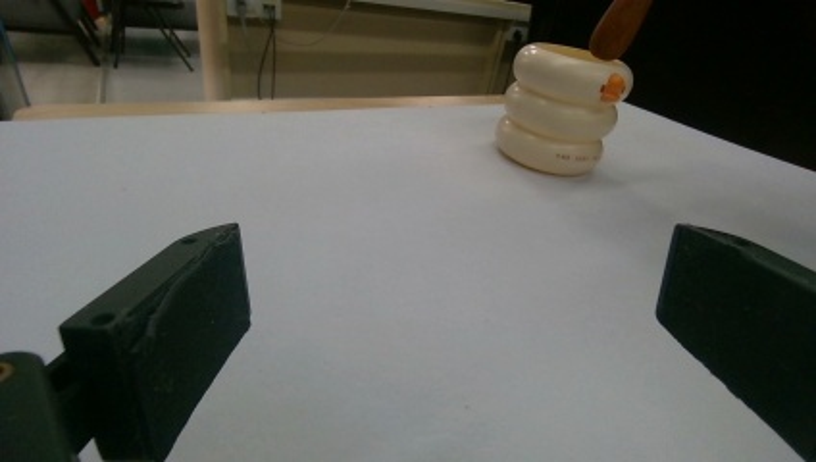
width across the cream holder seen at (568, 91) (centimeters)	9.6
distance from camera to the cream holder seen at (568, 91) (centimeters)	34.2
